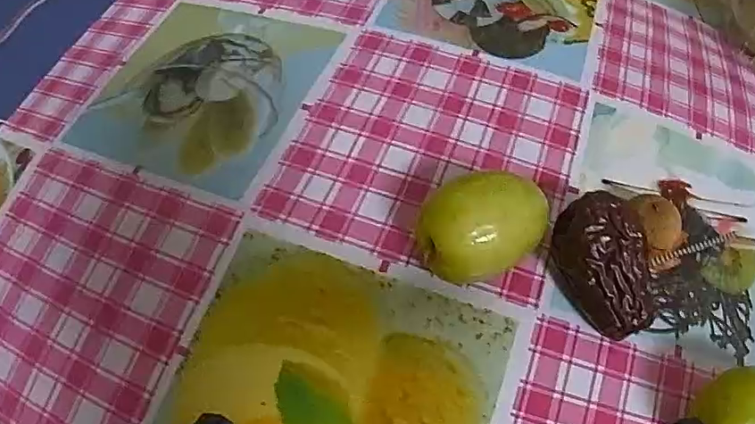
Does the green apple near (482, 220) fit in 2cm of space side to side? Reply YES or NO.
NO
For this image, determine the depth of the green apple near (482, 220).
18.8cm
